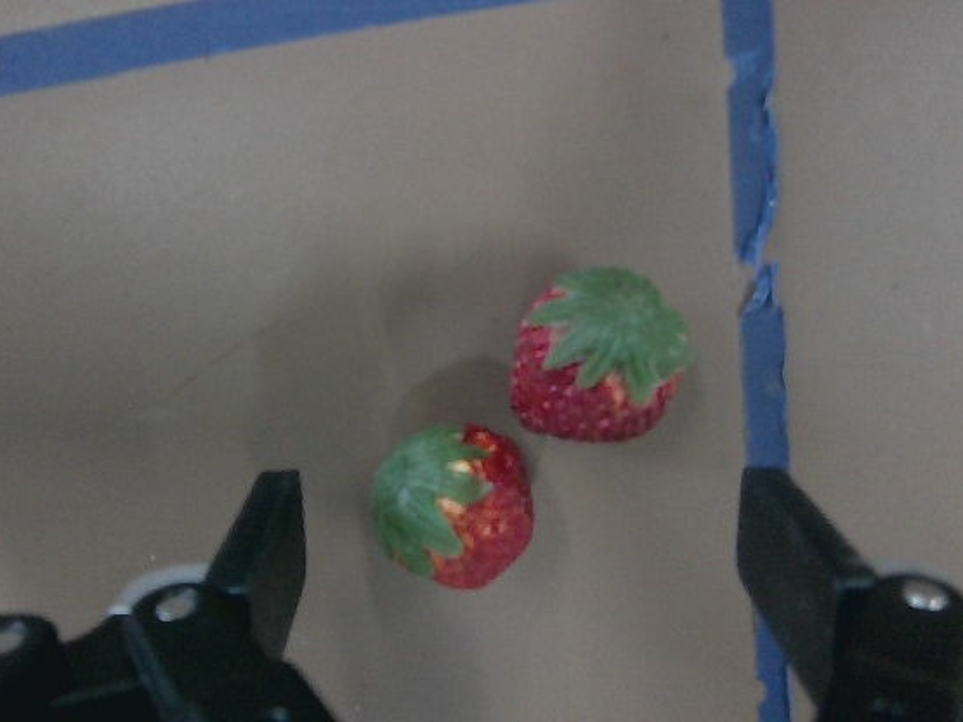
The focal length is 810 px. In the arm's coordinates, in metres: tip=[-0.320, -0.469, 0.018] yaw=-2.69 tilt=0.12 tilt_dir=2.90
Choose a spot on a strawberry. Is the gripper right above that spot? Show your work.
Strawberry: at (453, 497)
Going straight down, the gripper lands at: (519, 500)
Gap right in the image ≈ -0.013 m
Gap up in the image ≈ 0.007 m
Image right, in the arm's axes = (cos(yaw), sin(yaw)) = (cos(-2.69), sin(-2.69)) = (-0.900, -0.436)
Image up, in the arm's axes = (-sin(yaw), cos(yaw)) = (0.436, -0.900)
Move = gap right * image right + gap up * image up = -0.013 * (-0.900, -0.436) + 0.007 * (0.436, -0.900) = (0.015, -0.001) m
Target = tip + move = (-0.320, -0.469) + (0.015, -0.001) = (-0.305, -0.470) m
Length of the move = sqrt(0.015^2 + (-0.001)^2) = 0.015 m
Lined up (within 0.02 m)? 0.015 < 0.02, so yes
